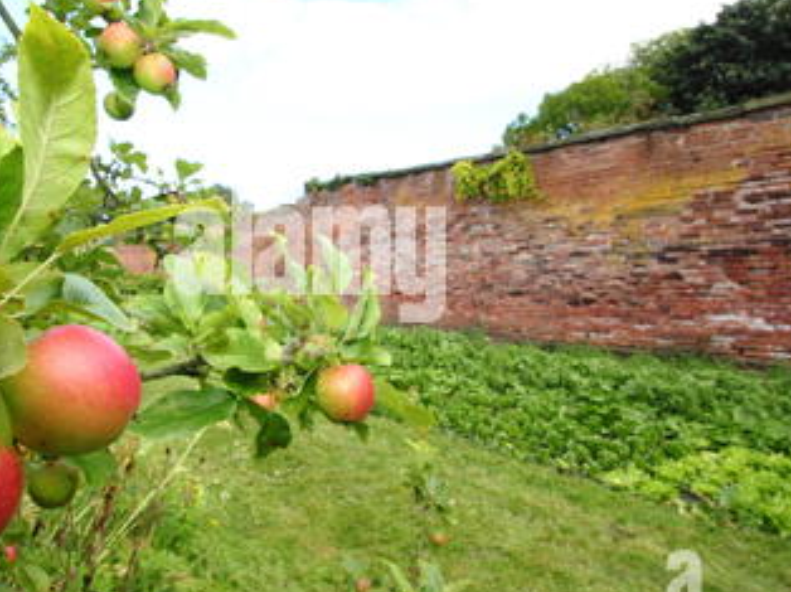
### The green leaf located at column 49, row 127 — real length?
10.1 centimetres

